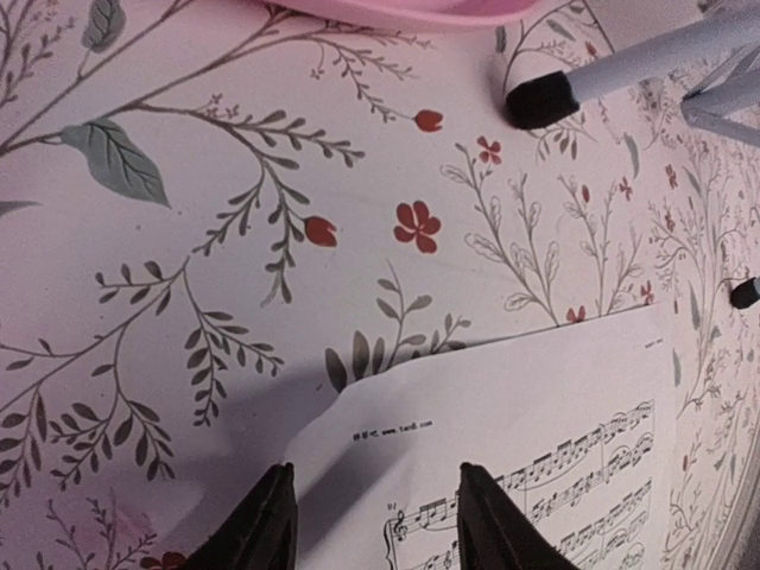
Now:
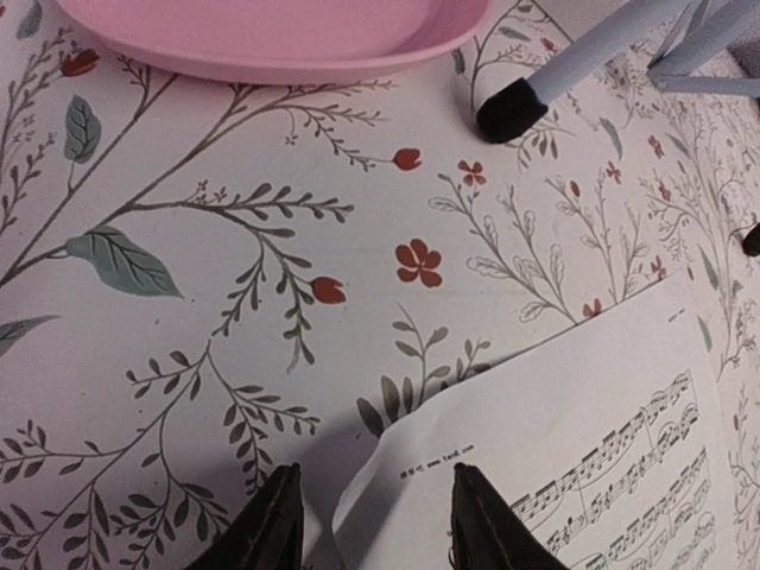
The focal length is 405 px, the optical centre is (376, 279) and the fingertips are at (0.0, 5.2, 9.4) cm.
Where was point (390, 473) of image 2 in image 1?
[343, 431]
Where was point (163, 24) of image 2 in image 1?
out of view
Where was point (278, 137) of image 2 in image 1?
[304, 68]
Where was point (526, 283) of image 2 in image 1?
[518, 272]
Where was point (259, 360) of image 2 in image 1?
[235, 287]
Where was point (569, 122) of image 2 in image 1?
[594, 129]
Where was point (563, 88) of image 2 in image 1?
[596, 94]
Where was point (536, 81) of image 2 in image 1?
[572, 79]
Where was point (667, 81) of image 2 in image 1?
[699, 116]
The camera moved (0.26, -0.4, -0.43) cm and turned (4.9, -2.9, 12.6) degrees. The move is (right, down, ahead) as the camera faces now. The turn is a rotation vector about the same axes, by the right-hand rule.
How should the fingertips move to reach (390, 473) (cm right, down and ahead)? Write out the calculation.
Same point in image 1: (343, 431)
Lens distortion: too large to triangulate
Estimated depth ≈ 10.8 cm
Right of the camera ≈ 0.4 cm
Down from the camera ≈ 5.6 cm
Offset = (right, down, depth) - fingertips = (0.4, 5.6, 10.8) - (0.0, 5.2, 9.4) = (0.4, 0.4, 1.4) cm
Would closing now pinch that exact spot? maybe
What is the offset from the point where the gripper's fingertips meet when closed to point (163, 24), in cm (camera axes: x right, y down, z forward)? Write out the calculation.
Same point in image 1: out of view, so can't triangulate
Estimated depth ≈ 11.8 cm
Right of the camera ≈ -8.1 cm
Down from the camera ≈ -9.7 cm
Offset = (right, down, depth) - fingertips = (-8.1, -9.7, 11.8) - (0.0, 5.2, 9.4) = (-8.1, -14.9, 2.4) cm
Would closing now pinch that exact spot? no
